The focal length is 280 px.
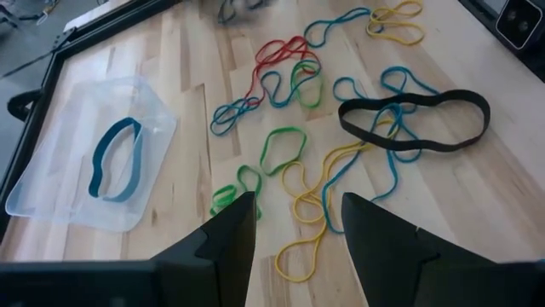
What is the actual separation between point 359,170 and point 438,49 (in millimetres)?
178

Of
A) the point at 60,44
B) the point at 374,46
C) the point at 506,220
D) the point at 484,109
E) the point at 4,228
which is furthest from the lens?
the point at 60,44

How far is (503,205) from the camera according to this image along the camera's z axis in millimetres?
230

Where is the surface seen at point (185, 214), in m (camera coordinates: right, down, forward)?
(-0.108, 0.070, 0.332)

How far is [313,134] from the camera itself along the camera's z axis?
32.4 cm

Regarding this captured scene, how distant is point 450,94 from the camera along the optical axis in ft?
0.928

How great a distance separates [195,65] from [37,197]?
33.4cm

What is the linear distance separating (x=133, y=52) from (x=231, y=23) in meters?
0.223

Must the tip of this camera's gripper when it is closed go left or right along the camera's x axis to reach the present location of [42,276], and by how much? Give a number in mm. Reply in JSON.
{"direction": "left", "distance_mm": 40}

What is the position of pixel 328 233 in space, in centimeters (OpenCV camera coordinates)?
(5.2, 7.4, 26.7)

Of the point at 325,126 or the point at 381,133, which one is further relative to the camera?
the point at 325,126

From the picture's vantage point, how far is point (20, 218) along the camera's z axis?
1.410ft

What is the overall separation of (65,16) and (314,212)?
4.137 m

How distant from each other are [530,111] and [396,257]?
291mm

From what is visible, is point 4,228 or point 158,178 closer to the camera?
point 158,178

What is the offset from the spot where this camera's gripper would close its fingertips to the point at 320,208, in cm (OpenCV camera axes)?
(3.6, 3.4, 17.0)

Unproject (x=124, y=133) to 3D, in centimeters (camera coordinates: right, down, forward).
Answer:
(-24.1, -3.6, 43.9)

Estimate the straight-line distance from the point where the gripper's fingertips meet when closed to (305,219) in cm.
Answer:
17.8

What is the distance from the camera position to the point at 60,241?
0.379m

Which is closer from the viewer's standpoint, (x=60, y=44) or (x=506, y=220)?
(x=506, y=220)

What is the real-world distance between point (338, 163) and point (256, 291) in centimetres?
15.2

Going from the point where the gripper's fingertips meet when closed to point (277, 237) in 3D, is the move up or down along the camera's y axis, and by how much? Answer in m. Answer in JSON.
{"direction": "down", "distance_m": 0.064}

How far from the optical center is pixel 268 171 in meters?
0.321

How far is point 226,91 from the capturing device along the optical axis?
41.0 cm

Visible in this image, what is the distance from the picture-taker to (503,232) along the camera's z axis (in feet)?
0.725

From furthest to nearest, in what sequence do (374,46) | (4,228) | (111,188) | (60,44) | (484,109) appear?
(60,44) > (4,228) > (111,188) > (374,46) > (484,109)

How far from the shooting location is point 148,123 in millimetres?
434
